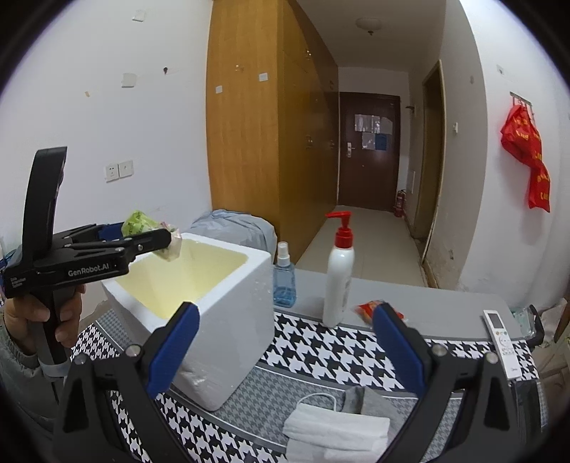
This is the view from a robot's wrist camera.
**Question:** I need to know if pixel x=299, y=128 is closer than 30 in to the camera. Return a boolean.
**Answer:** False

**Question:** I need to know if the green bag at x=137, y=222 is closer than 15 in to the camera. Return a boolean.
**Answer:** True

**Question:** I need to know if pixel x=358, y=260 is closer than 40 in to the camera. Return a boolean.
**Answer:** False

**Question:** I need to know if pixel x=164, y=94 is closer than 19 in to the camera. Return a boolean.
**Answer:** False

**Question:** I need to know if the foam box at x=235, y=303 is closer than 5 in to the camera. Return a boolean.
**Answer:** False

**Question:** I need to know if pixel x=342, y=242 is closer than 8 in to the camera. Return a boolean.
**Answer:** False

